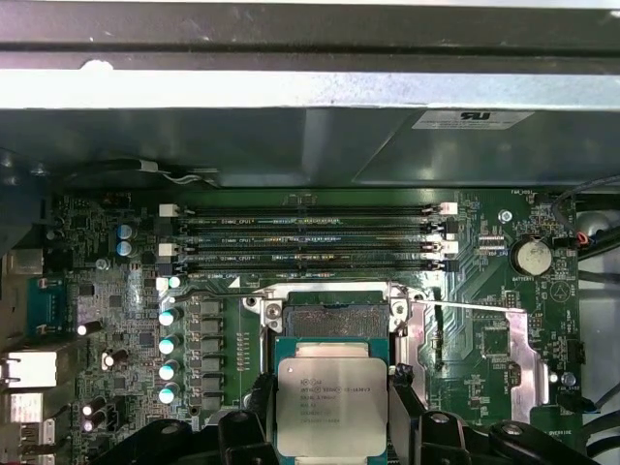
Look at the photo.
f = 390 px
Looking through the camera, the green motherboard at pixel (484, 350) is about 0.219m away.
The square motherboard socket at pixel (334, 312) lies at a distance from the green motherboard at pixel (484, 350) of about 0.090m.
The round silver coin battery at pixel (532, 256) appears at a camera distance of 0.216m.
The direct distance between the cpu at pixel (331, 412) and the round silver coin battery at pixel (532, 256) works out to 0.147m.
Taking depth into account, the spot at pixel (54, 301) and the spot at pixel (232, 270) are 0.096m apart.
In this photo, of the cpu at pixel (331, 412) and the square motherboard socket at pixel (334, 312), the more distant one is the square motherboard socket.
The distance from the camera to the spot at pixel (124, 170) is 0.170m.
